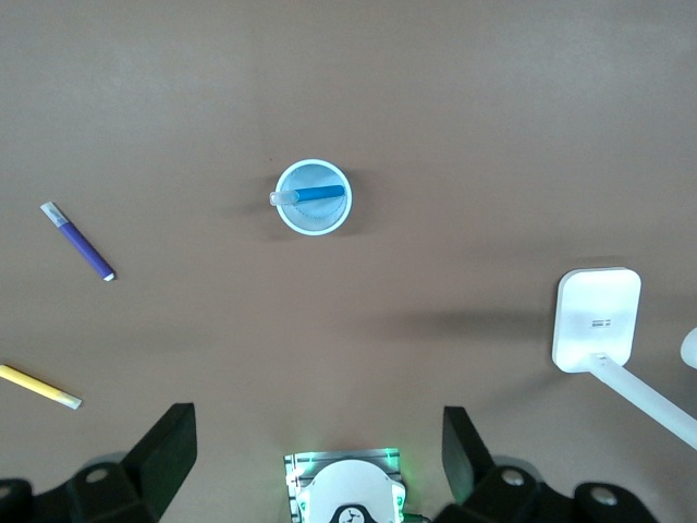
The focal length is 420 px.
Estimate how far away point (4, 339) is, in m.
0.641
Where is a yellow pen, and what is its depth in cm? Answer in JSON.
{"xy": [8, 373], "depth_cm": 64.9}
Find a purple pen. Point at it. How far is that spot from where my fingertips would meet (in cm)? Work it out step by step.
Where the fingertips would meet: at (323, 416), depth ≈ 16.4 cm
Purple pen: at (66, 228), depth ≈ 58.6 cm
Ahead = object depth - fingertip depth = 58.6 - 16.4 = 42.2 cm
Right of the fingertips ≈ -38.8 cm
Down from the fingertips ≈ -10.9 cm
Distance = sqrt(ahead^2 + right^2 + down^2) = sqrt(42.2^2 + (-38.8)^2 + (-10.9)^2) = 58.4 cm
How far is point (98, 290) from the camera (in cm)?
62.3
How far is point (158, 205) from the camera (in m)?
0.591
